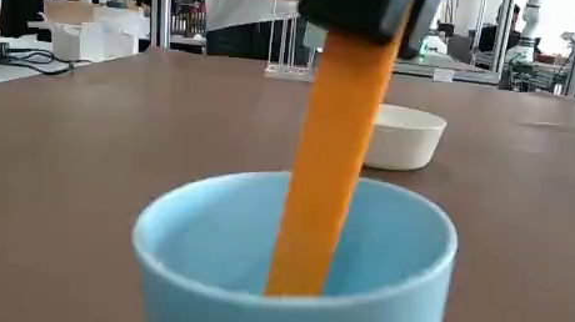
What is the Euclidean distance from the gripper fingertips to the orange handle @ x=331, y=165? The Euclidean distance from the gripper fingertips to the orange handle @ x=331, y=165 is 0.068 metres.
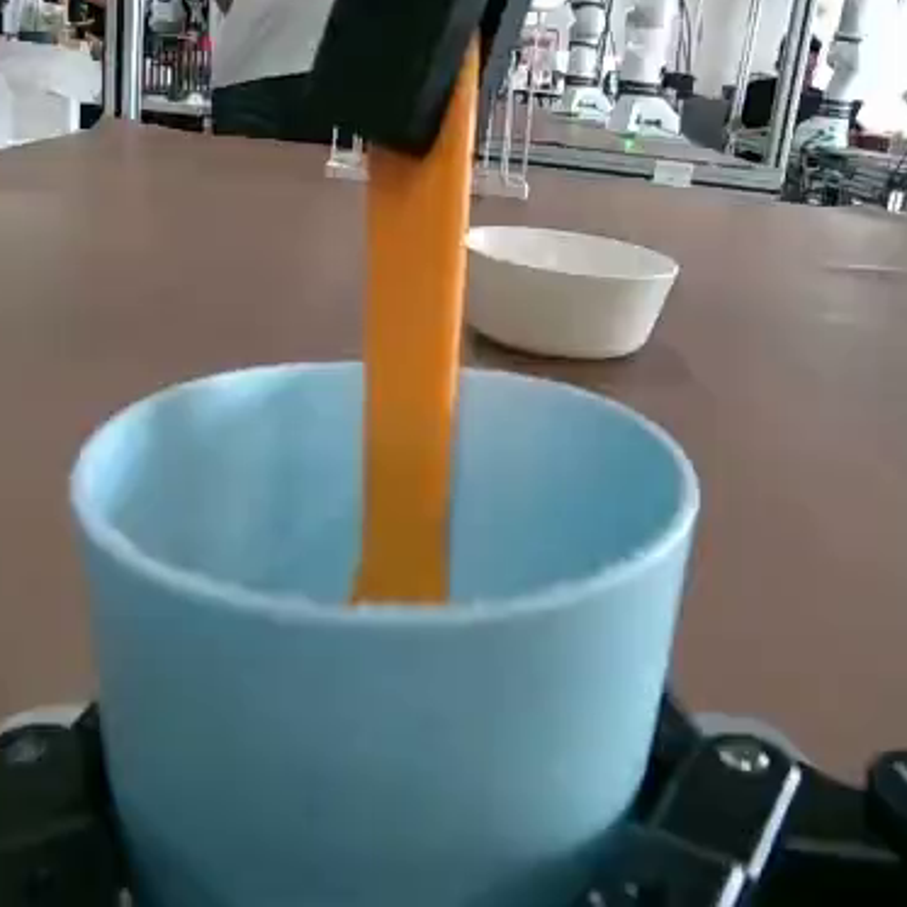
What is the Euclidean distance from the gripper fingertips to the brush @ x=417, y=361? The Euclidean distance from the gripper fingertips to the brush @ x=417, y=361 is 0.058 metres.
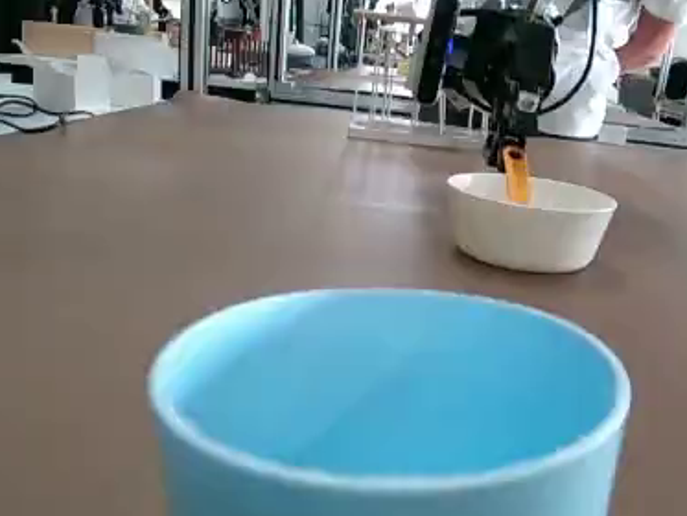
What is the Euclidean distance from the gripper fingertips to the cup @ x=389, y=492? The Euclidean distance from the gripper fingertips to the cup @ x=389, y=492 is 0.087 metres.
